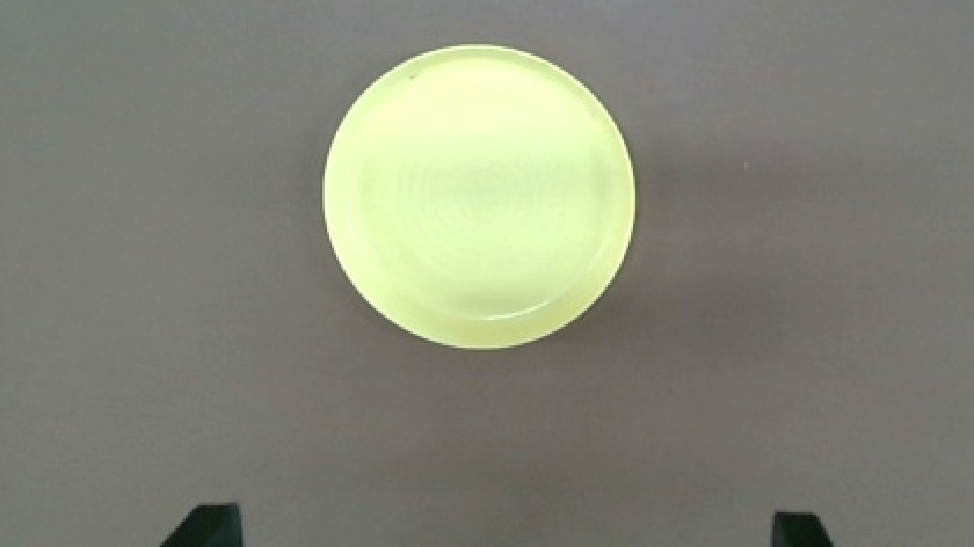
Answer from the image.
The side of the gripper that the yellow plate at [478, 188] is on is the left.
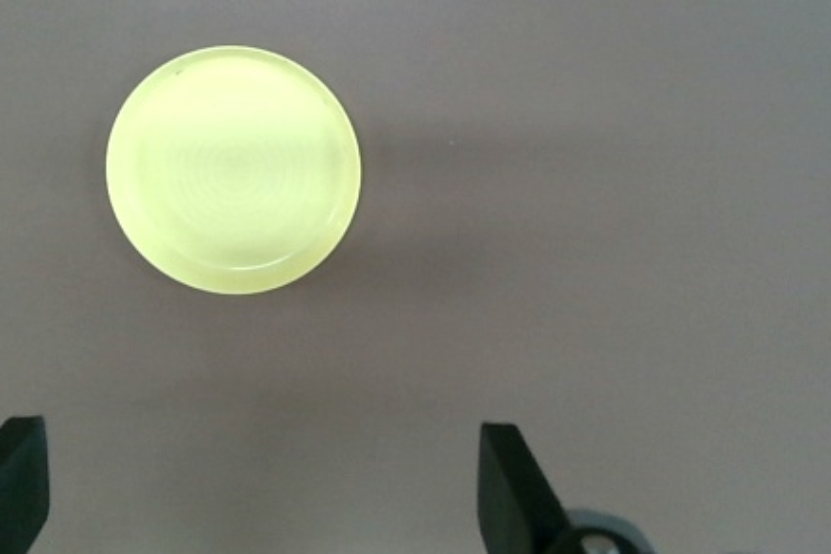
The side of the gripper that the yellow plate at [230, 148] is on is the left.
